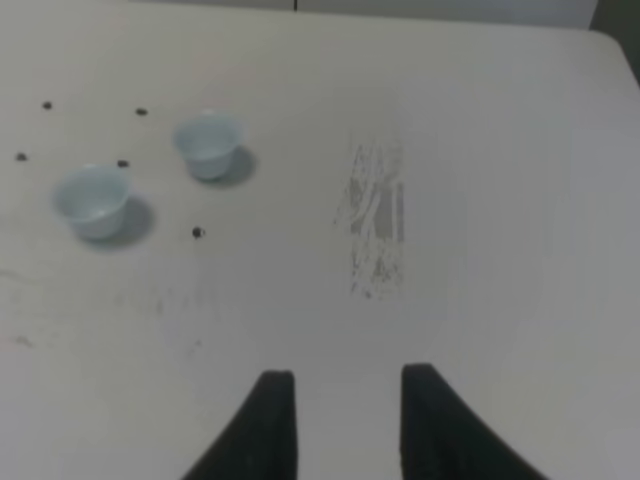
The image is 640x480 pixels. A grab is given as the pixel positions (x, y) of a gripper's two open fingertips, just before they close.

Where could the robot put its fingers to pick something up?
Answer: [[45, 234], [150, 204]]

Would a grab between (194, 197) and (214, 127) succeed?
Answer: Yes

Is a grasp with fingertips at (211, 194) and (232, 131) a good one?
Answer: Yes

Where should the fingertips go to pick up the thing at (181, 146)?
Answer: [[162, 164], [255, 155]]

